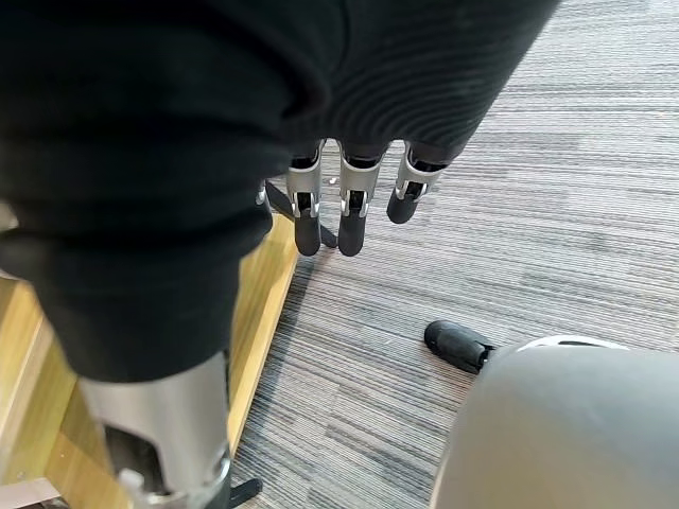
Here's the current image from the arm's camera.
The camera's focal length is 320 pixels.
[INFO] the surface at column 351, row 277 to the surface at column 344, row 221 dist (cm): 49.9
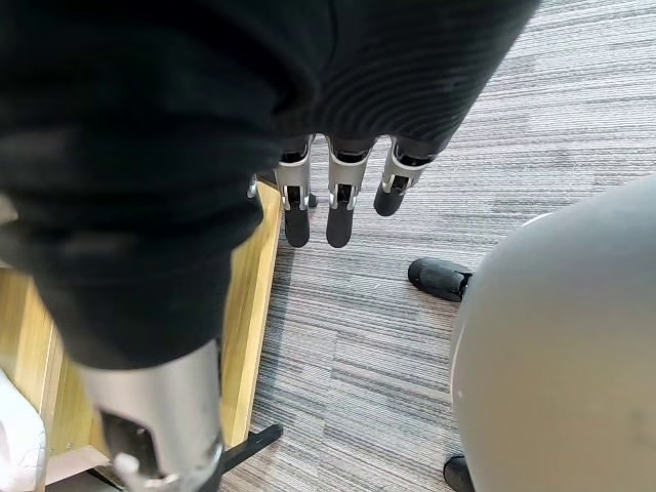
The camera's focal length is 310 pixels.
[INFO] the surface at column 15, row 463 to the surface at column 52, row 36 dist (cm): 43.8
